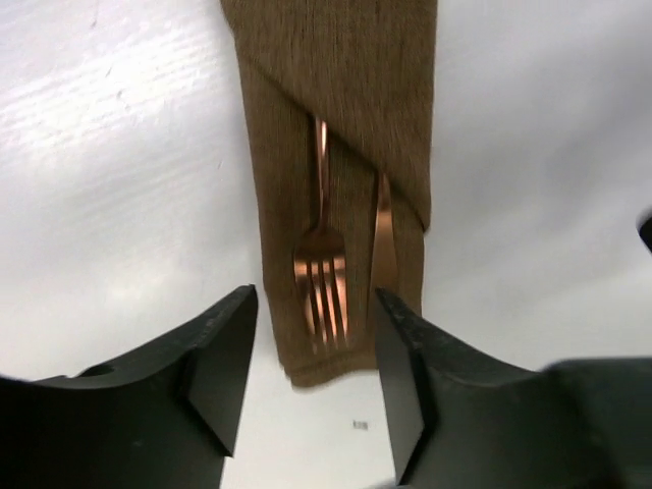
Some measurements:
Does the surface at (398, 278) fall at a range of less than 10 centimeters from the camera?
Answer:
no
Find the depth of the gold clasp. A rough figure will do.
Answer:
I can't answer that: there isn't a gold clasp in the photo.
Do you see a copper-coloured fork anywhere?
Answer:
yes
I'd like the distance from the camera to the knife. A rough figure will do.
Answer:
20 centimeters
